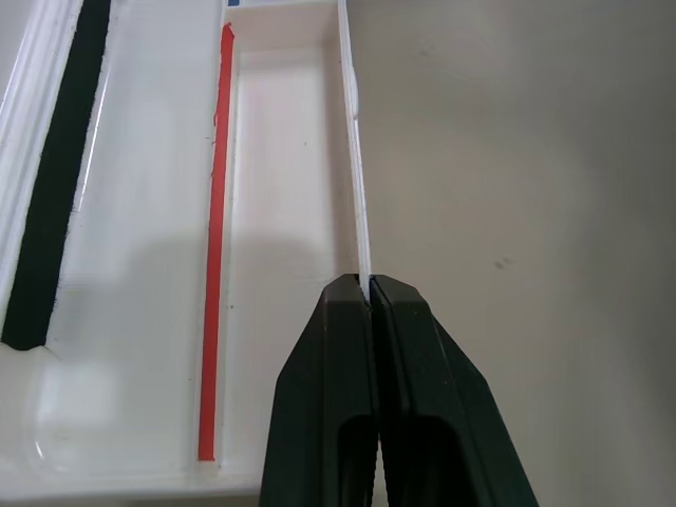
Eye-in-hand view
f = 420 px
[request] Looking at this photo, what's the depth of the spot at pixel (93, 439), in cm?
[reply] Around 10.7 cm.
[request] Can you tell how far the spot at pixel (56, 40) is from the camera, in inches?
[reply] Around 5.0 in.
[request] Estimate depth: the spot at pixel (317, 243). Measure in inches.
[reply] Around 5.1 in.
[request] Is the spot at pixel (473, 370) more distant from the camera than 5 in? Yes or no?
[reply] No.
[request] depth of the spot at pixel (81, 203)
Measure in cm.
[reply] Around 12.7 cm.
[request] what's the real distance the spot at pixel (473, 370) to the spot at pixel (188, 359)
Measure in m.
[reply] Around 0.078 m.
